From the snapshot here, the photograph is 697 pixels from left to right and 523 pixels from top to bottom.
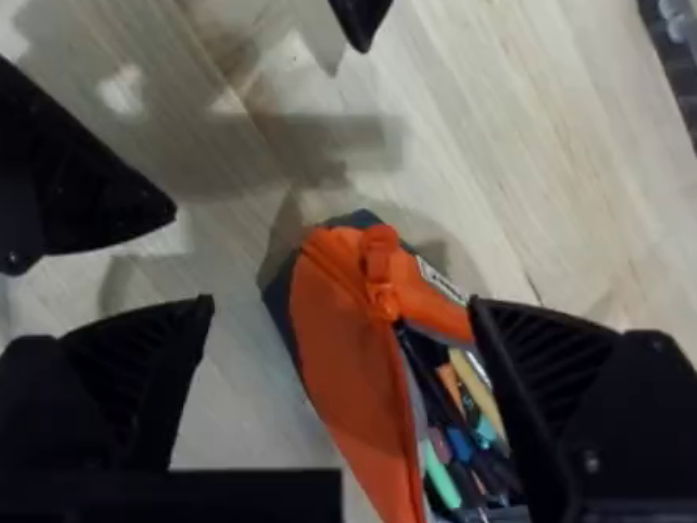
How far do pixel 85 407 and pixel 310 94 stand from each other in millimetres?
217

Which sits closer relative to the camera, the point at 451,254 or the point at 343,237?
the point at 343,237

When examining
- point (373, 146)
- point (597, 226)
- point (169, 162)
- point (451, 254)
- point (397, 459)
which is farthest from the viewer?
point (597, 226)

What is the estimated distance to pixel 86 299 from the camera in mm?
289

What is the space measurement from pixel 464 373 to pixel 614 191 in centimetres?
15.1

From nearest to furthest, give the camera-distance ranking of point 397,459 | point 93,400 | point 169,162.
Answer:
point 93,400, point 397,459, point 169,162

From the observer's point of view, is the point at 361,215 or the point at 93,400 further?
the point at 361,215

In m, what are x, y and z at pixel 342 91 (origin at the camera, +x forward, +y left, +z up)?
(0.302, 0.003, 0.090)

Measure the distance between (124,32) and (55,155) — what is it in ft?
0.456

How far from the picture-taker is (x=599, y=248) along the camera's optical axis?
365mm

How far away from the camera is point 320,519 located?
0.299 feet

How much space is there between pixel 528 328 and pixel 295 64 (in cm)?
19.6

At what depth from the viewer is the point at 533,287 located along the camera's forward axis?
14.10 inches

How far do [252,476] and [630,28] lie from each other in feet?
1.143

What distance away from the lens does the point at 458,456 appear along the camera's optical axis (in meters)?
0.319

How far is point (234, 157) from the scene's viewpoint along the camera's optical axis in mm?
294

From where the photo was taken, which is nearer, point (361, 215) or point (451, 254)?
point (361, 215)

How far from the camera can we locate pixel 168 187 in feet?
0.946

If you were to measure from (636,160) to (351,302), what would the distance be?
0.735ft

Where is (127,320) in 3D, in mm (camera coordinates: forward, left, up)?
(159, 62, -16)

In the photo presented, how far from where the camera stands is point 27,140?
0.143m

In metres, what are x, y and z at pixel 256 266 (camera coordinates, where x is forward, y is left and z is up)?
(0.309, 0.050, -0.003)

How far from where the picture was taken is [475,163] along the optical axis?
13.00 inches
